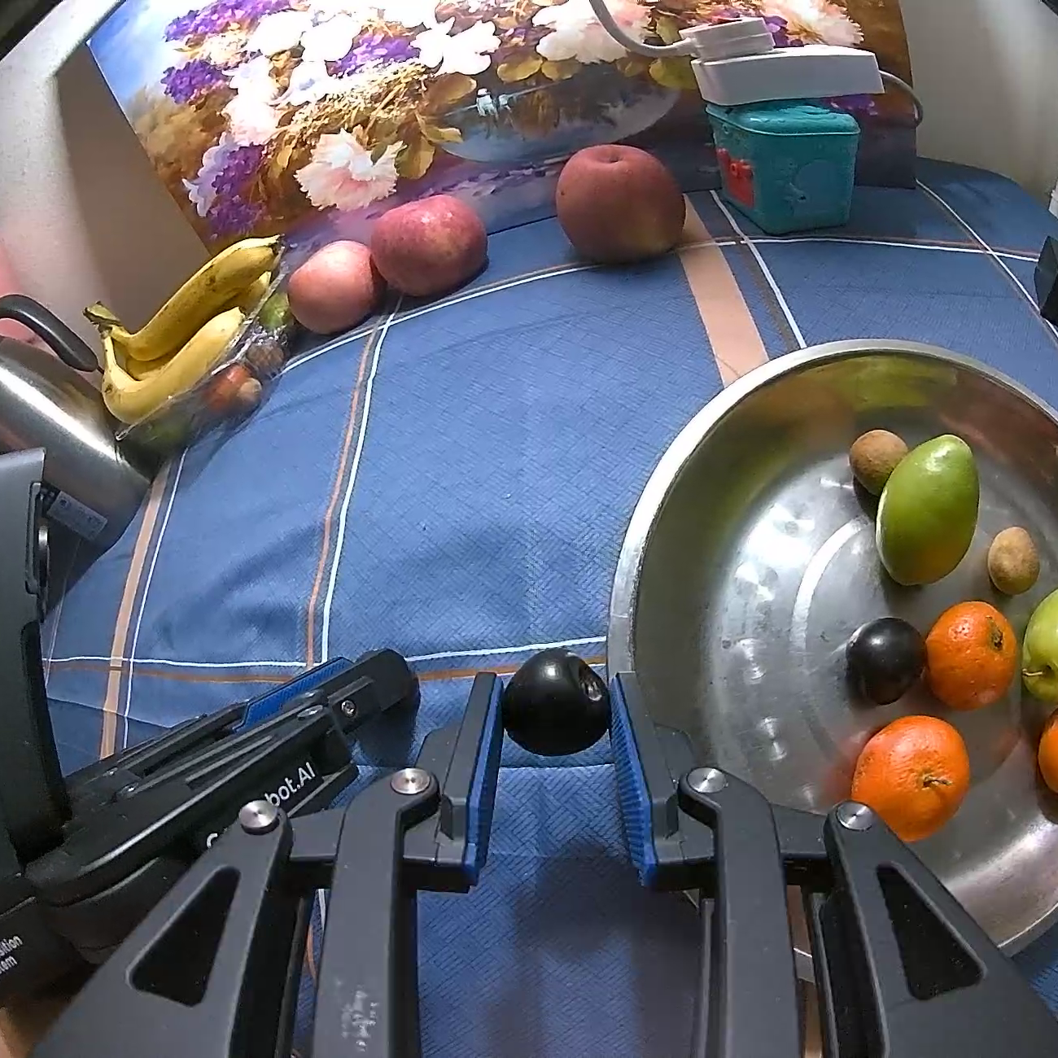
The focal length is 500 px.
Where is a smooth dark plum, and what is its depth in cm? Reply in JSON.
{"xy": [555, 705], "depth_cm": 11.2}
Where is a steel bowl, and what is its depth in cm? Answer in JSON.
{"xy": [639, 538], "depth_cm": 15.5}
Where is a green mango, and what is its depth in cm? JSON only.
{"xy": [929, 509], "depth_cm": 12.2}
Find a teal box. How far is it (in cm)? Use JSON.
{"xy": [785, 168], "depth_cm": 19.9}
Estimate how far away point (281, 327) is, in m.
0.305
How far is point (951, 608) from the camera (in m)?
0.126
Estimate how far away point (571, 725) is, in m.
0.113
